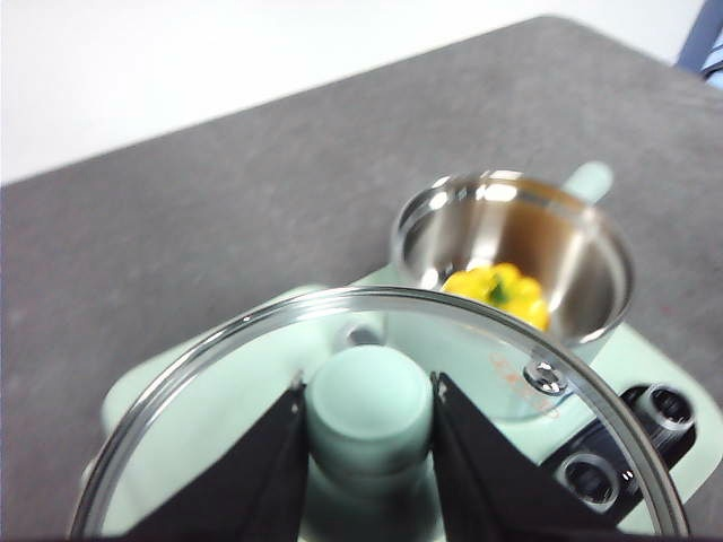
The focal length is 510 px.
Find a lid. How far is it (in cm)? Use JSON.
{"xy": [355, 412], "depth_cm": 10.6}
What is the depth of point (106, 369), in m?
0.419
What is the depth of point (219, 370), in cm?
16.8
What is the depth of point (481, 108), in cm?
72.9
